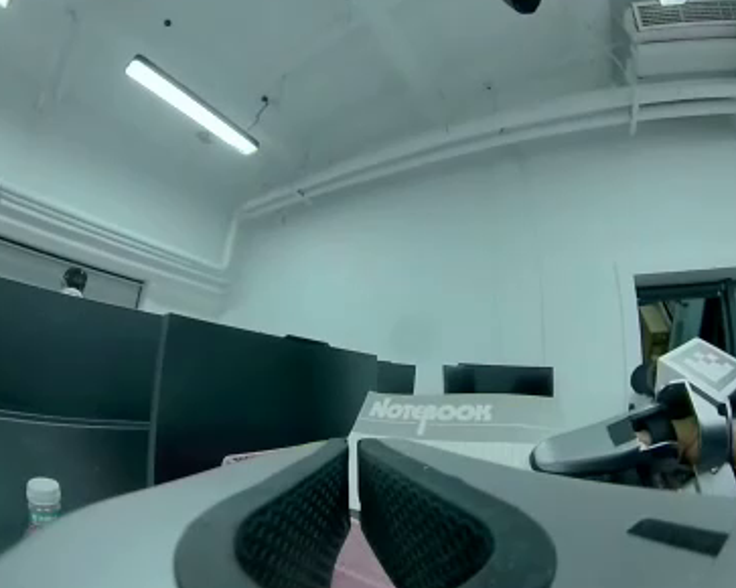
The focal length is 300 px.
Along the viewing direction, how far away is point (274, 49)?
Options: 8.11 meters | 3.79 meters | 17.36 meters | 1.77 meters
1.77 meters

Report the depth difference of point (499, 138) with respect to point (394, 27).
Options: 0.51 meters | 0.32 meters
0.32 meters

What's the distance from my viewpoint to point (378, 242)?
Options: 12.01 meters | 1.16 meters | 5.51 meters | 2.53 meters
2.53 meters

How far off is point (185, 242) from whoever took this picture?
Options: 2.61 meters | 9.80 meters | 5.06 meters | 1.35 meters
2.61 meters

How far does the camera sit from point (374, 335)?
Options: 1.33 meters | 2.33 meters | 4.07 meters | 0.76 meters
2.33 meters

Is point (136, 39) nearer than 0.79 meters to the camera or not?
Options: No | Yes
No

Measure how far point (185, 242) and point (136, 39) are from each other.
Options: 1.06 meters | 1.77 meters
1.77 meters

For the log: distance between point (394, 27) and point (374, 335)?
Options: 1.01 meters | 0.47 meters | 2.17 meters
2.17 meters

